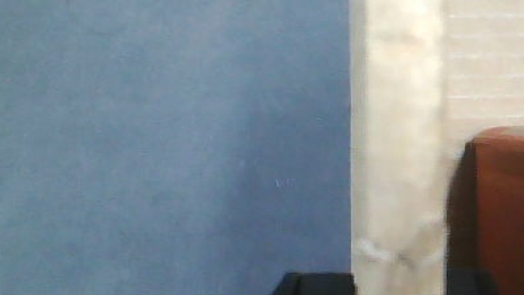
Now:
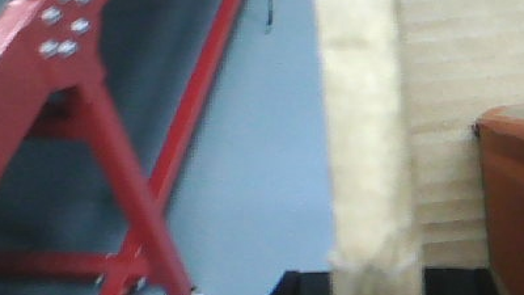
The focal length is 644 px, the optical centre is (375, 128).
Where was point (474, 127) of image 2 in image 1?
[470, 146]
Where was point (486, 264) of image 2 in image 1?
hidden
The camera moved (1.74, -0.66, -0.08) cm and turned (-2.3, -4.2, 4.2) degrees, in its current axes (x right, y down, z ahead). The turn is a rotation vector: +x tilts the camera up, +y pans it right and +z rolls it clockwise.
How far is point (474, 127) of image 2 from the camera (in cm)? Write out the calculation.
In image 1: (470, 146)
Lens distortion: small
Corrected for the turn = (470, 146) rotated by (2.3, 4.2, -4.2) degrees = (519, 111)
Parallax in x = 519 - 474 = 45 px
Pixels from centre = 519 - 375 = 144 px
Depth = (focal length × move right - pixels from centre × move ahead) / parallax = (644 × 1.74 - 144 × (-0.08)) / 45 = (1120.56 - (-11.52)) / 45 = 1132.08 / 45 = 25.2 cm
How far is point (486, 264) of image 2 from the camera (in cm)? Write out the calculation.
In image 1: hidden, so can't triangulate
Depth by eye ≈ 24.4 cm
